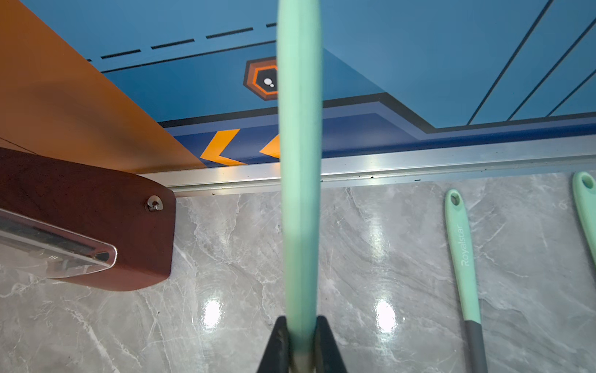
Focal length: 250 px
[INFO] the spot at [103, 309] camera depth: 28.2 cm
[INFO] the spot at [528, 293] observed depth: 20.7 cm
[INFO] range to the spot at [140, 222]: 25.6 cm
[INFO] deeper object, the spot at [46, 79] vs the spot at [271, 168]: the spot at [271, 168]
